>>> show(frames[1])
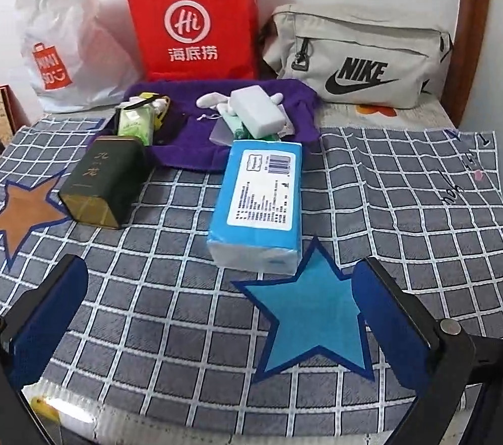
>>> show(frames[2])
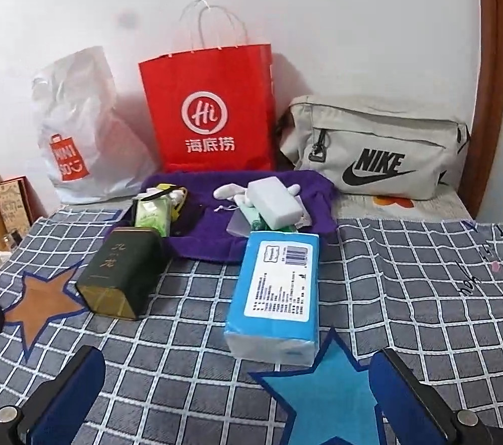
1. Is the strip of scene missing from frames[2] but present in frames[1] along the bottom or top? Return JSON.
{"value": "bottom"}
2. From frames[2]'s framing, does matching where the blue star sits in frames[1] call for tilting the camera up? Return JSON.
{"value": "no"}
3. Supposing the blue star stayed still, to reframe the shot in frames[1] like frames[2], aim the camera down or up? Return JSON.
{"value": "up"}
